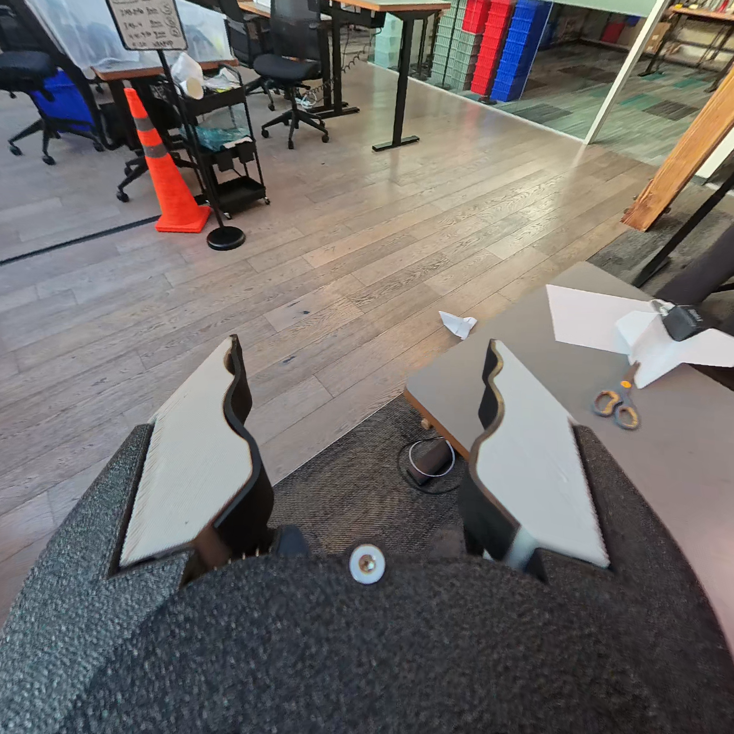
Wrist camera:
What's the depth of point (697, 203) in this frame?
Roughly 265.6 cm.
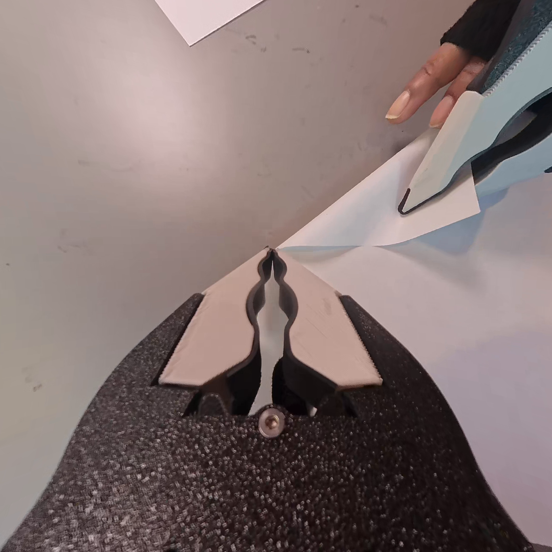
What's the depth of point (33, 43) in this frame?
Roughly 16.2 cm.
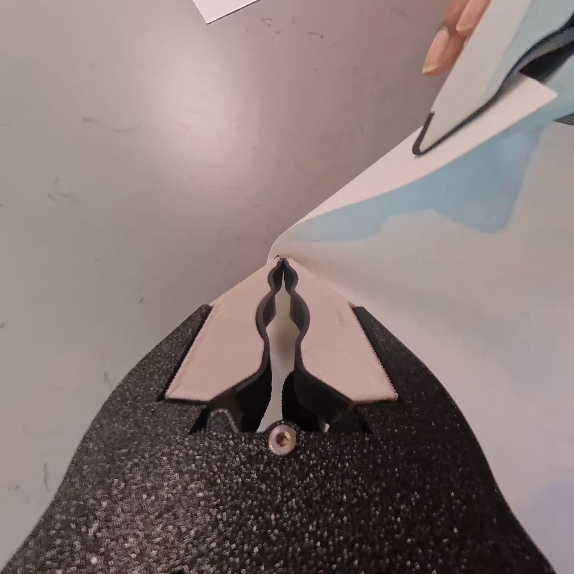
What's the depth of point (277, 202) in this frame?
Roughly 16.0 cm.
